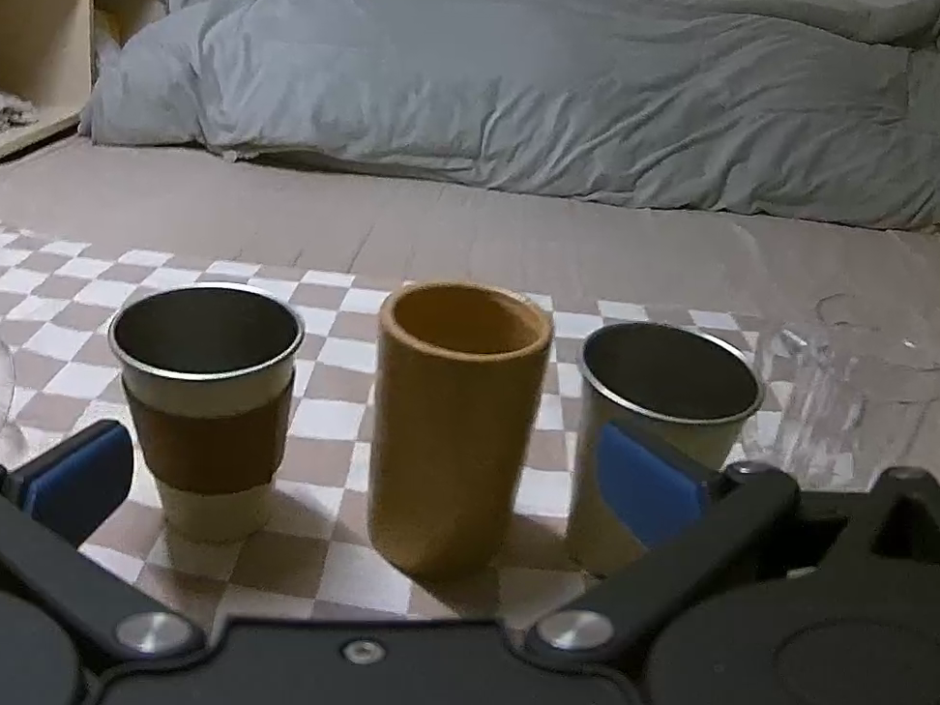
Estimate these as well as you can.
Ignore everything else; how wide is the brown cup located at (x=454, y=376)? Round it. 6 centimetres
Find the distance between the grey duvet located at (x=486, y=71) and the camera. Round it. 114 centimetres
closer one? the plain metal cup located at (x=680, y=380) / the brown cup located at (x=454, y=376) the brown cup
